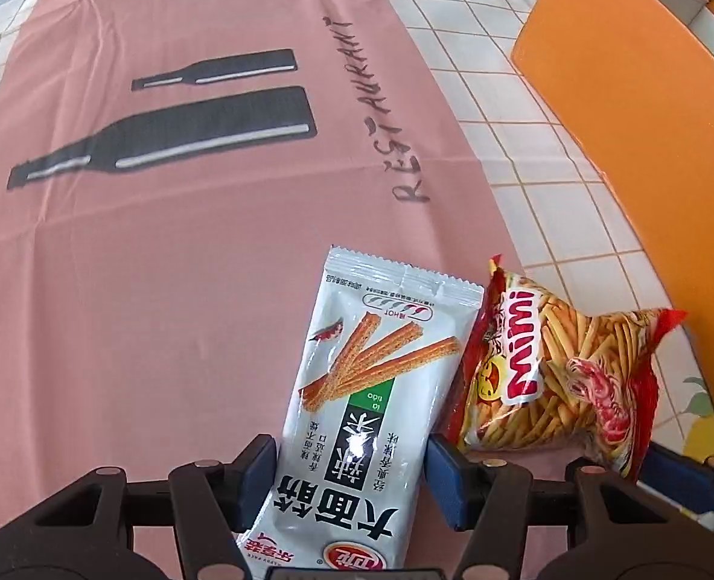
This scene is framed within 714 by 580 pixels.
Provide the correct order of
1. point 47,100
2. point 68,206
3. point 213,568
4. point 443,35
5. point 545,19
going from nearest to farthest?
point 213,568 → point 68,206 → point 47,100 → point 545,19 → point 443,35

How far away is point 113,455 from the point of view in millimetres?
149

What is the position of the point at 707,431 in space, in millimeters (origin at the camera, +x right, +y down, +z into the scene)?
(207, 76, 195)

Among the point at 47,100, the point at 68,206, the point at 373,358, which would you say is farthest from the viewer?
the point at 47,100

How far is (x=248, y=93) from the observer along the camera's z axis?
23.2 cm

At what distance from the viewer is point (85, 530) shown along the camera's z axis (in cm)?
5.9

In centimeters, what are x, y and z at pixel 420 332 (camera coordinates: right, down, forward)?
(2.2, 1.4, 15.3)

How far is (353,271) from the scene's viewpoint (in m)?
0.164

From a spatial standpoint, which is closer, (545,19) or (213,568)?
(213,568)

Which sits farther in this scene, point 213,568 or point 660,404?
point 660,404

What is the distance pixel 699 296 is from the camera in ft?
0.656

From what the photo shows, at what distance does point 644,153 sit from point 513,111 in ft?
0.287

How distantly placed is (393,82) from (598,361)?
19.8 centimetres

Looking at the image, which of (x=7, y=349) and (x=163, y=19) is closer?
(x=7, y=349)

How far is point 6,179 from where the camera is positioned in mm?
191

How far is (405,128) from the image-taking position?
0.774 ft

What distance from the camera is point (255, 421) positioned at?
164 millimetres

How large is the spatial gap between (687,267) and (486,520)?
0.715 feet

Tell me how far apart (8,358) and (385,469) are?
17.1 centimetres

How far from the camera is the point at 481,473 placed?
98 mm

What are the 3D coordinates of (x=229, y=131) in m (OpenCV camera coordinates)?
(-0.066, -0.084, 0.219)

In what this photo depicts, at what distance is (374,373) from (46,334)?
0.144m

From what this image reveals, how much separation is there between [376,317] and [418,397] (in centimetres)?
3.1
